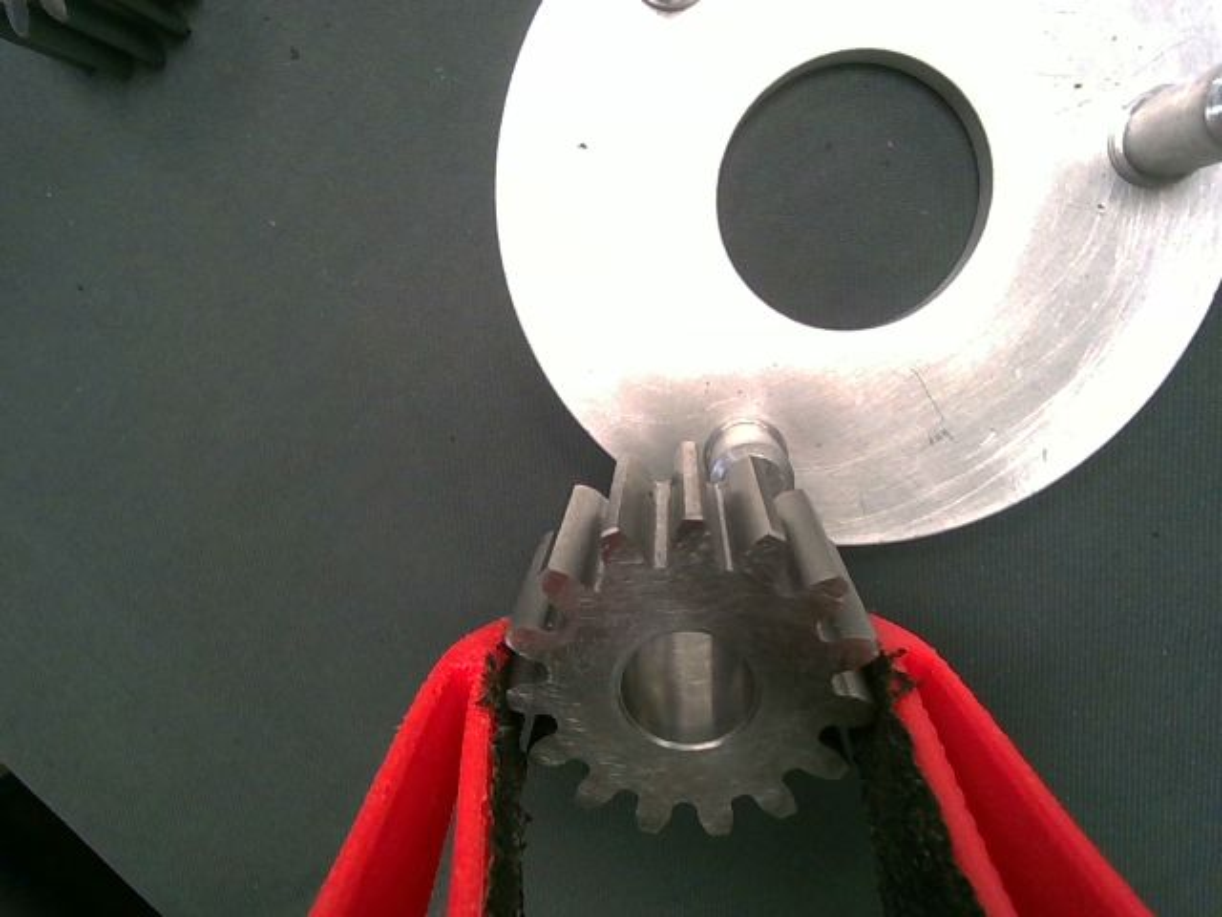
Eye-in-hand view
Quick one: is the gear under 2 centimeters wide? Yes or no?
No
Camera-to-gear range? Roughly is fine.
About 9 centimeters
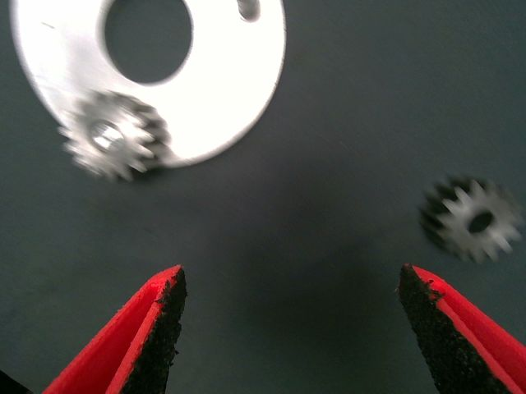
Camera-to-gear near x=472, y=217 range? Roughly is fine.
About 18 centimeters
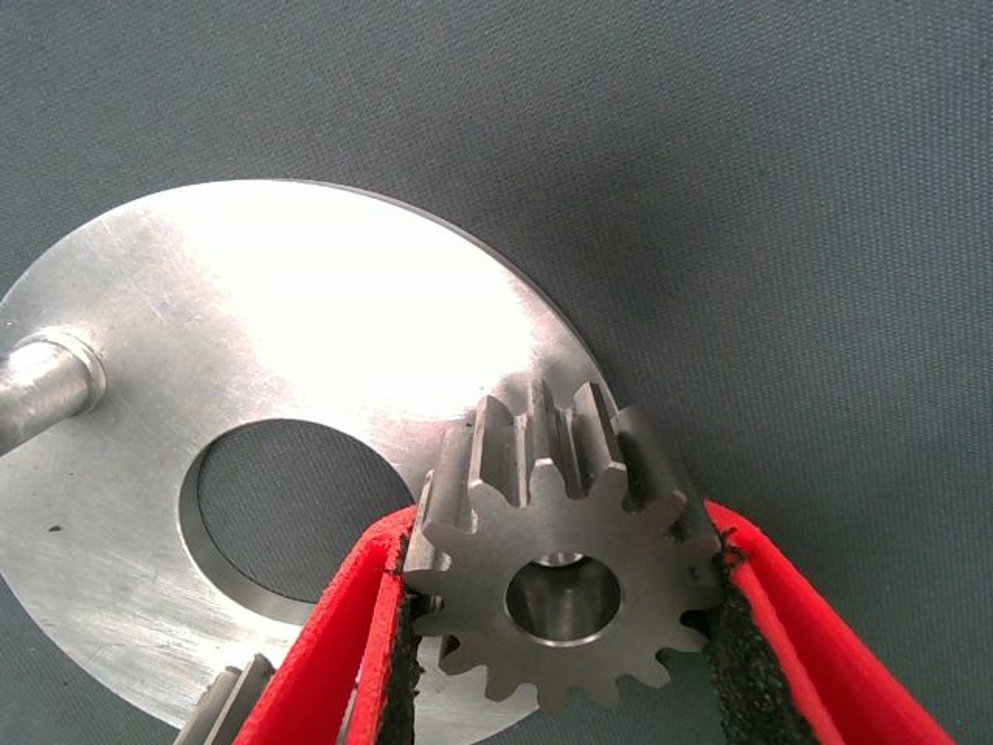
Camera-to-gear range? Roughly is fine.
About 7 centimeters
